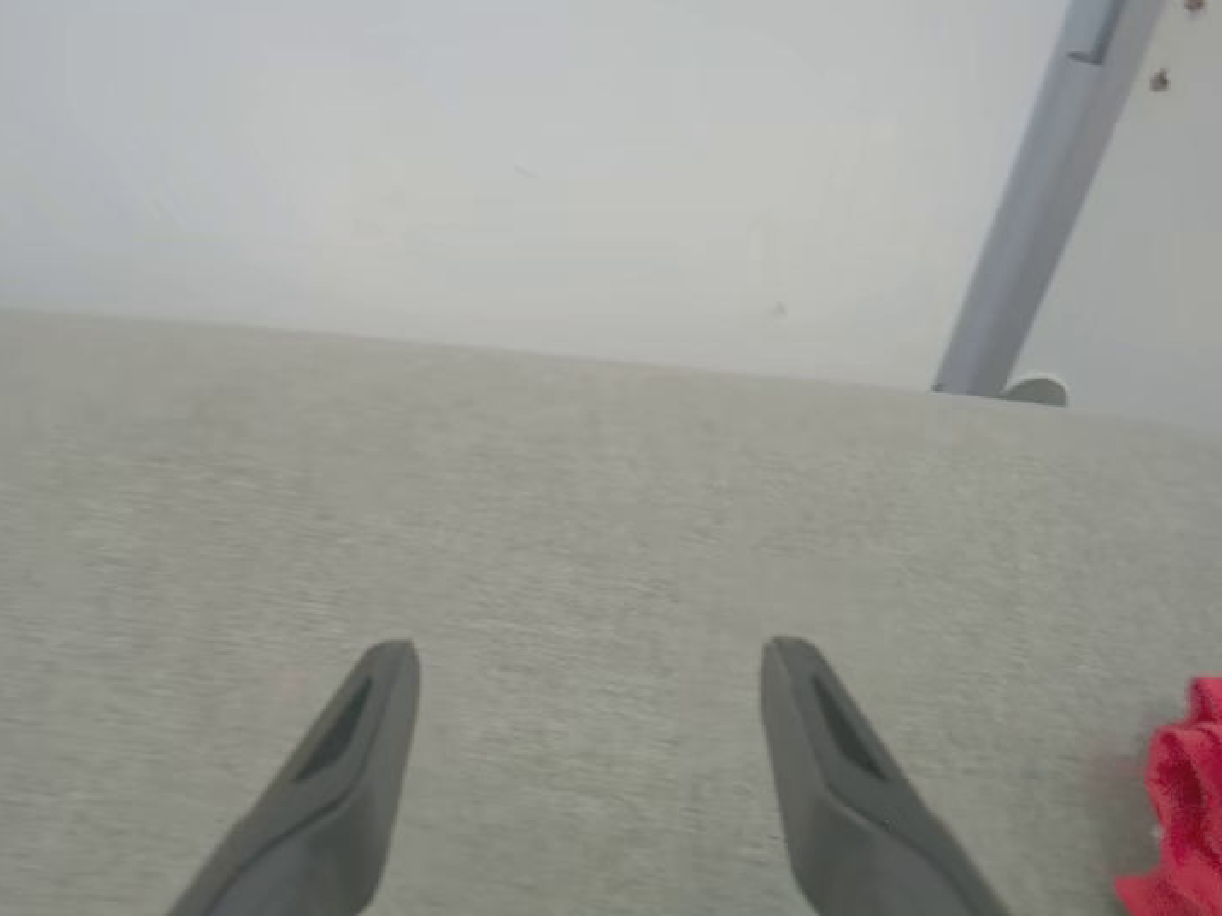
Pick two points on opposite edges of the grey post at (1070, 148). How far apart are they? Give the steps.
Actual span ≈ 4.6 cm
Opposite edges: (1025, 131), (1102, 161)
Apparent span = √((1102 - 1025)² + (161 - 131)²) = 83 px
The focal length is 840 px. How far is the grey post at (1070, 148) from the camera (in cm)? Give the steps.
Distance from the camera = focal length × actual span / apparent span = 840 × 4.6 / 83 = 46.6 cm
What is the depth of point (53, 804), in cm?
17.7
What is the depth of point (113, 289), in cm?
52.5
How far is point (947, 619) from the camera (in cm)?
23.1
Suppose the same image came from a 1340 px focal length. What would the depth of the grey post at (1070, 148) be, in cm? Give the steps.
Distance from the camera = focal length × actual span / apparent span = 1340 × 4.6 / 83 = 74.3 cm
